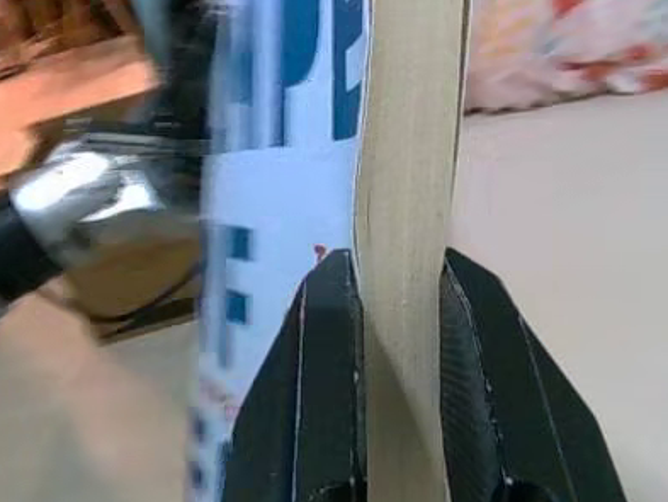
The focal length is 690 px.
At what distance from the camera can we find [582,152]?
76.7 centimetres

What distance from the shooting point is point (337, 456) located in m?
0.070

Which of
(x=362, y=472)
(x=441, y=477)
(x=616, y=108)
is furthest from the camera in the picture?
(x=616, y=108)

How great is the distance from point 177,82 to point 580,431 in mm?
273

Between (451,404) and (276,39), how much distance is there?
12.3 cm

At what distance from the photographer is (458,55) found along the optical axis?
0.099 meters

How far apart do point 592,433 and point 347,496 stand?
0.027m

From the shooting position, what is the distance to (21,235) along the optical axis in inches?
13.66

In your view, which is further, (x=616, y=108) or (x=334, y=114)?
(x=616, y=108)

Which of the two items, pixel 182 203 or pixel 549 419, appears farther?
pixel 182 203

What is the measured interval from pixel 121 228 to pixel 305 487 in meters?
0.300

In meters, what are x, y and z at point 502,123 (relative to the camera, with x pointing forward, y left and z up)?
(0.866, -0.215, 0.164)

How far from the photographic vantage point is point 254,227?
0.190 metres

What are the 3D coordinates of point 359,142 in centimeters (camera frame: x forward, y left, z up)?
(10.4, -0.4, 1.7)

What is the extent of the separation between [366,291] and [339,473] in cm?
3.4

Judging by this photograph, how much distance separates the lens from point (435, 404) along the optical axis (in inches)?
3.94

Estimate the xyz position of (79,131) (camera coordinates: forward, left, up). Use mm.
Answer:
(355, 133, 63)

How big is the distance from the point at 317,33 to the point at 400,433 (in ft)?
0.303

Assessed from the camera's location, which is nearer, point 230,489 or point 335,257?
point 230,489

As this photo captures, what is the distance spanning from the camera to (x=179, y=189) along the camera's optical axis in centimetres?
33.5

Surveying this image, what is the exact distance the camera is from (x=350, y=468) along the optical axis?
69 millimetres

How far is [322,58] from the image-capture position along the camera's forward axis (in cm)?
14.8

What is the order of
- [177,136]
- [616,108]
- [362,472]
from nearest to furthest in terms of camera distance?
[362,472] → [177,136] → [616,108]
